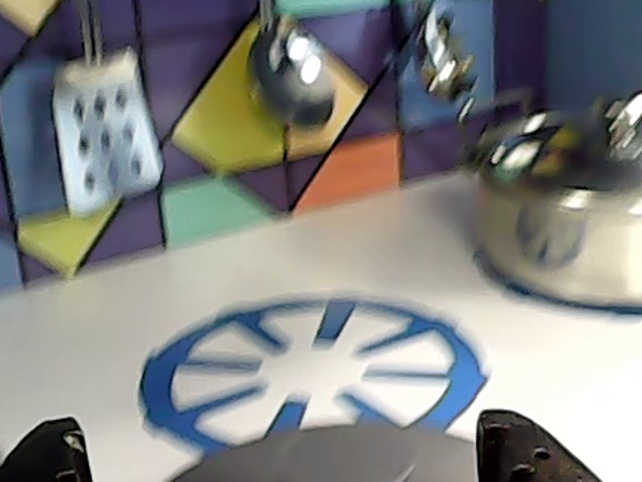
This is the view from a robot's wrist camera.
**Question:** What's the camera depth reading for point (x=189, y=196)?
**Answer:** I'd estimate 395 millimetres.

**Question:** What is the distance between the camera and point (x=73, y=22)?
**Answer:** Around 355 millimetres.

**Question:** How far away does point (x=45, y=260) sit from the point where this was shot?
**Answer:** The camera is 375 millimetres from point (x=45, y=260).

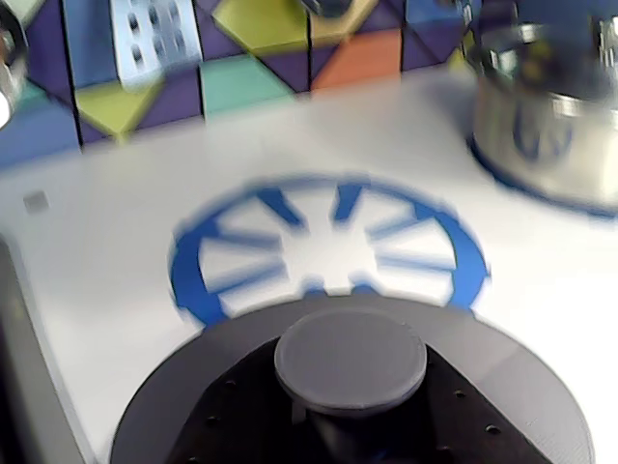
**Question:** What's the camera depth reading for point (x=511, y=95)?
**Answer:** I'd estimate 225 millimetres.

